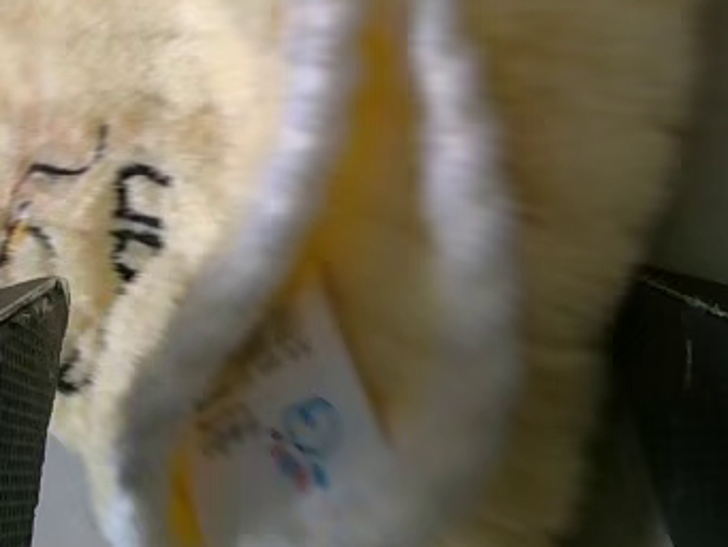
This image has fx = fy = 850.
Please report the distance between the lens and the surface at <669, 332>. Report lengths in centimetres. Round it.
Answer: 8
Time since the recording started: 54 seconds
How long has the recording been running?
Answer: 54 seconds
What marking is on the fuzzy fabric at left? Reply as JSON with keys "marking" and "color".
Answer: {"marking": "stitched-looking lettering or lines", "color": "black"}
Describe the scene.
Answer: A cream-coloured fuzzy fabric item fills most of the view, with dark lettering-like marks on the left. A blurry whitish edge loops around a yellowish area and a white tag with blue and red markings. Dark gripper fingers show at both sides.
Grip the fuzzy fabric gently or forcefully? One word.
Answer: Gently
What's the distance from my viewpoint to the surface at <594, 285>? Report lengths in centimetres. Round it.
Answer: 9
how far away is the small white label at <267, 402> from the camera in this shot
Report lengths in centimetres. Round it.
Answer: 9
